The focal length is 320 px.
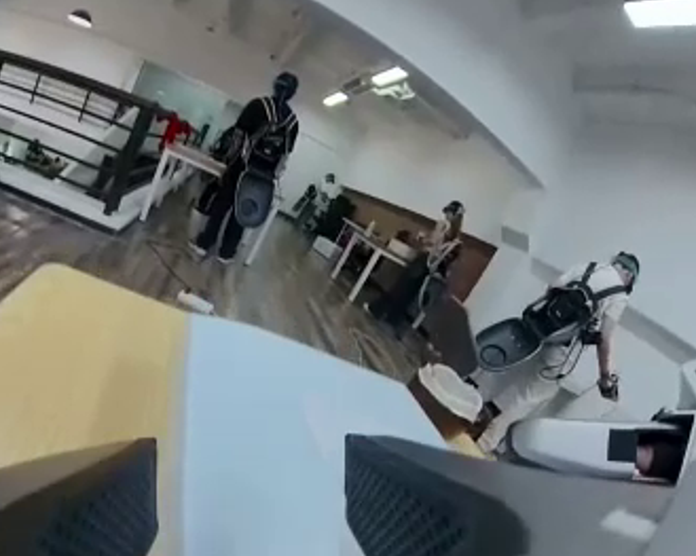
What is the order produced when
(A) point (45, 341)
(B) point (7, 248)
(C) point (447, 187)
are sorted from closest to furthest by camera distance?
(A) point (45, 341)
(B) point (7, 248)
(C) point (447, 187)

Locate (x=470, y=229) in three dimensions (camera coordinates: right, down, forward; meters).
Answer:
(1.713, -0.668, 4.494)

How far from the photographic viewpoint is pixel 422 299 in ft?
13.006

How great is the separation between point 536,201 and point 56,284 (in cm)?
396.3

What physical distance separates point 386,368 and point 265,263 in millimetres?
1767

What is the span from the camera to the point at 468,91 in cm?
260.7

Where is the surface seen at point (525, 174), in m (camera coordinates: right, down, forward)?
(1.900, -1.070, 3.269)

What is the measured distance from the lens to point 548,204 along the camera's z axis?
3.290 m

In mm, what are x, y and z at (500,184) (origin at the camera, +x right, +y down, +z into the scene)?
(2115, -1253, 4330)

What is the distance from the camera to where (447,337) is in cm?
160.2

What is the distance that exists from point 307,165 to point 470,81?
3.989 metres

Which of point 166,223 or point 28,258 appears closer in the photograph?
point 28,258

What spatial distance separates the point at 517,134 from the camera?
294.0 cm

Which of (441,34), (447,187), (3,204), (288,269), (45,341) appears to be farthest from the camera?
(447,187)

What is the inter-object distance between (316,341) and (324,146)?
4.794 m

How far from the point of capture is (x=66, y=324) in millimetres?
203

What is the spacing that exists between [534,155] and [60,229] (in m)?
4.180

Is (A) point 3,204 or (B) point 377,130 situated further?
(B) point 377,130

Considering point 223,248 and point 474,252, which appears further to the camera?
point 474,252

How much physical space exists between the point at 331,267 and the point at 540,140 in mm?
3496

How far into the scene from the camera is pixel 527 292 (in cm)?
332.6

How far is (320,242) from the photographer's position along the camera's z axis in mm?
6156

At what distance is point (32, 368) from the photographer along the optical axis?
15.1cm
